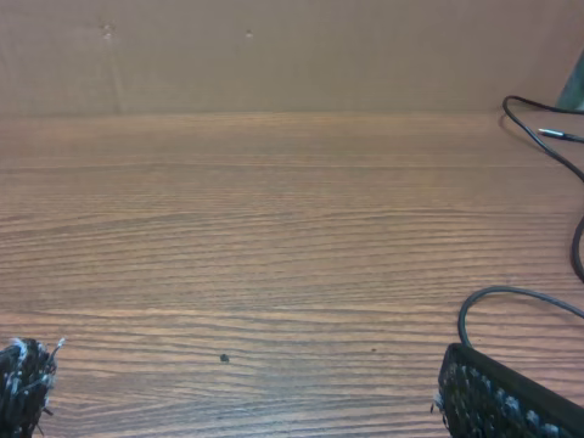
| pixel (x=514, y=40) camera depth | 577 mm |
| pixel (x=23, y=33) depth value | 491 mm |
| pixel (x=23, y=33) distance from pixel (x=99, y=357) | 479 mm |
